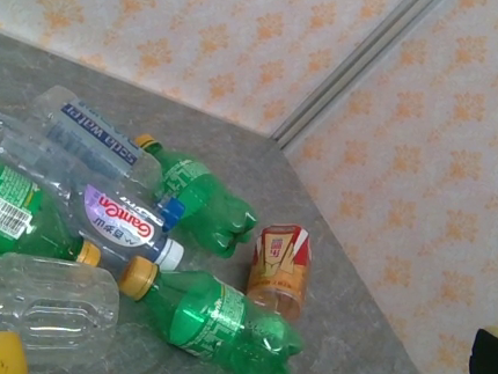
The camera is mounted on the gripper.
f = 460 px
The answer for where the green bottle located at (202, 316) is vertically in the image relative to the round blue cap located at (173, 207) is down.
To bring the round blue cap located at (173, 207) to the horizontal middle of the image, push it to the right.
